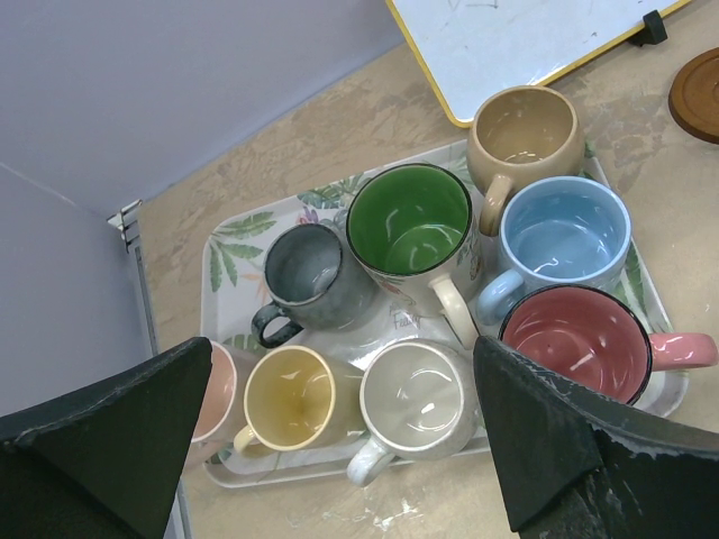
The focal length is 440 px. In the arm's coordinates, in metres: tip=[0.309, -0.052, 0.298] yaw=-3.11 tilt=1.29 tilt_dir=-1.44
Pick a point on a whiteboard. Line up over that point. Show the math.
Whiteboard: at (478, 47)
Going straight down, the gripper lands at: (462, 427)
Gap right in the image ≈ 0.066 m
Gap up in the image ≈ 0.366 m
Image right, in the arm's axes = (cos(yaw), sin(yaw)) = (cos(-3.11), sin(-3.11)) = (-1.000, -0.032)
Image up, in the arm's axes = (-sin(yaw), cos(yaw)) = (0.032, -1.000)
Move = gap right · image right + gap up · image up = 0.066 · (-1.000, -0.032) + 0.366 · (0.032, -1.000) = (-0.054, -0.368) m
Target = tip + move = (0.309, -0.052) + (-0.054, -0.368) = (0.255, -0.420) m
Length of the move = √((-0.054)² + (-0.368)²) = 0.372 m
Already lined up (within 0.02 m)? 0.372 ≥ 0.02, so no
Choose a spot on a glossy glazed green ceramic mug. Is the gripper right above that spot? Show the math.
Glossy glazed green ceramic mug: at (412, 233)
Going straight down, the gripper lands at: (462, 427)
Gap right in the image ≈ -0.024 m
Gap up in the image ≈ 0.178 m
Image right, in the arm's axes = (cos(yaw), sin(yaw)) = (cos(-3.11), sin(-3.11)) = (-1.000, -0.032)
Image up, in the arm's axes = (-sin(yaw), cos(yaw)) = (0.032, -1.000)
Move = gap right · image right + gap up · image up = -0.024 · (-1.000, -0.032) + 0.178 · (0.032, -1.000) = (0.030, -0.177) m
Target = tip + move = (0.309, -0.052) + (0.030, -0.177) = (0.339, -0.229) m
Length of the move = √(0.030² + (-0.177)²) = 0.180 m
Lined up (within 0.02 m)? 0.180 ≥ 0.02, so no
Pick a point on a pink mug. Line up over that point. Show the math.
Pink mug: at (575, 330)
Going straight down, the gripper lands at: (462, 427)
Gap right in the image ≈ 0.099 m
Gap up in the image ≈ 0.058 m
Image right, in the arm's axes = (cos(yaw), sin(yaw)) = (cos(-3.11), sin(-3.11)) = (-1.000, -0.032)
Image up, in the arm's axes = (-sin(yaw), cos(yaw)) = (0.032, -1.000)
Move = gap right · image right + gap up · image up = 0.099 · (-1.000, -0.032) + 0.058 · (0.032, -1.000) = (-0.097, -0.061) m
Target = tip + move = (0.309, -0.052) + (-0.097, -0.061) = (0.212, -0.113) m
Length of the move = √((-0.097)² + (-0.061)²) = 0.115 m
Already lined up (within 0.02 m)? 0.115 ≥ 0.02, so no
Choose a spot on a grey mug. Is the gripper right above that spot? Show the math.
Grey mug: at (306, 272)
Going straight down, the gripper lands at: (462, 427)
Gap right in the image ≈ -0.136 m
Gap up in the image ≈ 0.151 m
Image right, in the arm's axes = (cos(yaw), sin(yaw)) = (cos(-3.11), sin(-3.11)) = (-1.000, -0.032)
Image up, in the arm's axes = (-sin(yaw), cos(yaw)) = (0.032, -1.000)
Move = gap right · image right + gap up · image up = -0.136 · (-1.000, -0.032) + 0.151 · (0.032, -1.000) = (0.141, -0.147) m
Target = tip + move = (0.309, -0.052) + (0.141, -0.147) = (0.450, -0.199) m
Length of the move = √(0.141² + (-0.147)²) = 0.204 m
Lined up (within 0.02 m)? 0.204 ≥ 0.02, so no
